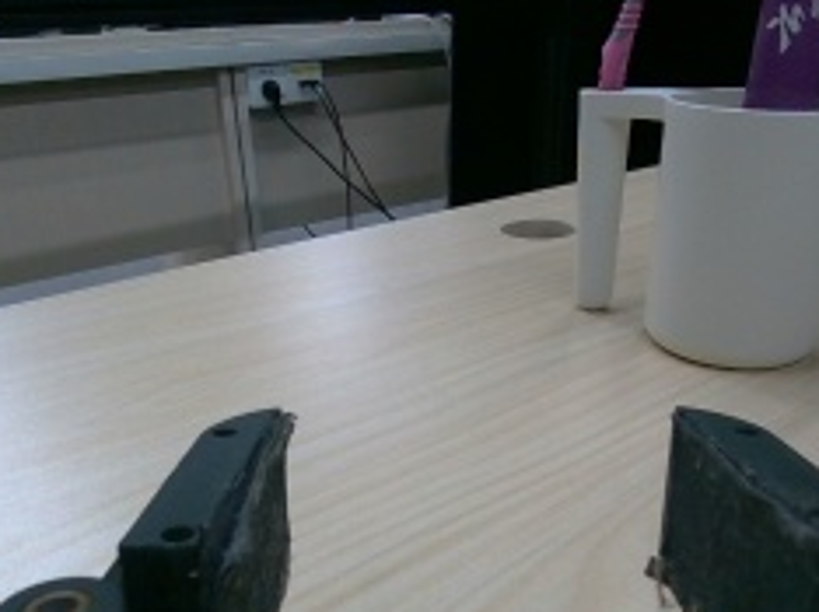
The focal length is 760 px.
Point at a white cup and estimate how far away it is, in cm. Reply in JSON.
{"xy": [764, 169], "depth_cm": 26.0}
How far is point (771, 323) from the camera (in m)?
0.289
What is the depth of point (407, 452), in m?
0.256
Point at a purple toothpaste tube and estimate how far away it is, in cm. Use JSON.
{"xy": [789, 22], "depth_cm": 26.4}
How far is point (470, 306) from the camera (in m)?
0.378
